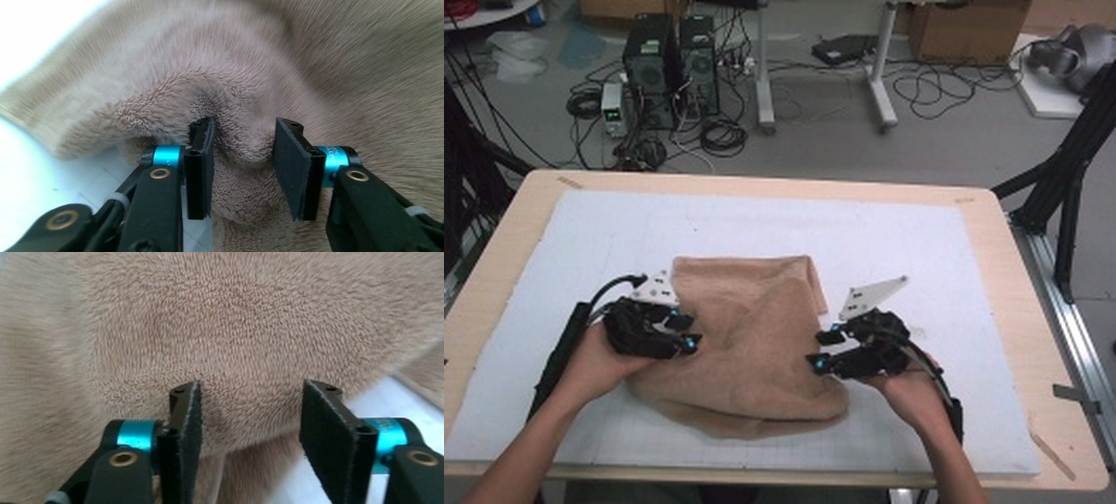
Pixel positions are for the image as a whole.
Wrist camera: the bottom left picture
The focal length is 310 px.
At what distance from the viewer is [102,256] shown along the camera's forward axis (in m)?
0.166

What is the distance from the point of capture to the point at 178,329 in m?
0.153

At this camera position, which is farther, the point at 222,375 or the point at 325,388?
the point at 222,375

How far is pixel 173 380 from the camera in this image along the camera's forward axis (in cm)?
14.0

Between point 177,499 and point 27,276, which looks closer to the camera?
point 177,499

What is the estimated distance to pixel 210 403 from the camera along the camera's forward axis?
0.446 ft

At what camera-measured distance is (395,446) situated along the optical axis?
7.2 cm

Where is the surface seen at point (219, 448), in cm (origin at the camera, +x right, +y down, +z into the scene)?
(-0.1, 3.0, 12.9)

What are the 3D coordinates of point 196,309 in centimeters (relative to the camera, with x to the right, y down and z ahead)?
(-1.3, -3.4, 15.5)

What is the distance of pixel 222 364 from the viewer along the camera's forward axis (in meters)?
0.142

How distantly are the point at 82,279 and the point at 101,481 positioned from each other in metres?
0.139

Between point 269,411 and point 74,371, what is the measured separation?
100 millimetres

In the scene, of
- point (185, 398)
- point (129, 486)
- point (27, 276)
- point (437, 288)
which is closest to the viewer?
point (129, 486)

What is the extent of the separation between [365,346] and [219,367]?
6.4cm

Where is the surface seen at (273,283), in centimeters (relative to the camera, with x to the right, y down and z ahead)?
(2.5, -4.5, 15.0)

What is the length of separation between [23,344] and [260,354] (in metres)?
0.123

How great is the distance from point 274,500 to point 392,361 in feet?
0.267

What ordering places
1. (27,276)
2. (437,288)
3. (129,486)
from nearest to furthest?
(129,486), (437,288), (27,276)

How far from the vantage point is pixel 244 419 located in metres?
0.134

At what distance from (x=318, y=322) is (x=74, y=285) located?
5.05 inches

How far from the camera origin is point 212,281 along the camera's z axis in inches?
6.20

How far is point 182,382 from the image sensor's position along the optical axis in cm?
13.9

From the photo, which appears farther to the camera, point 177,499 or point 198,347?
point 198,347
